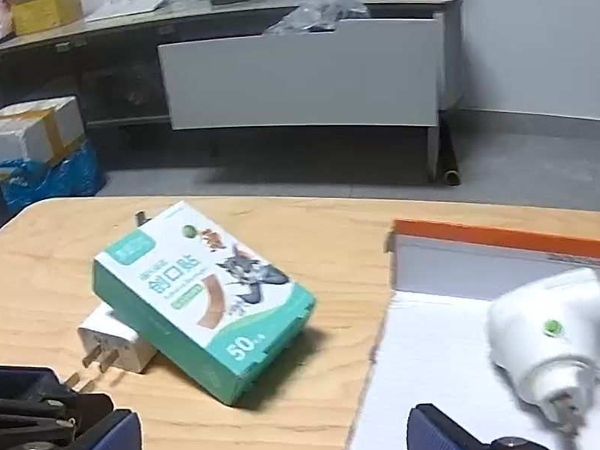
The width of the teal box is 0.099m.
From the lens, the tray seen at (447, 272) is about 0.308m away.
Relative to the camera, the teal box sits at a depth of 0.270m.
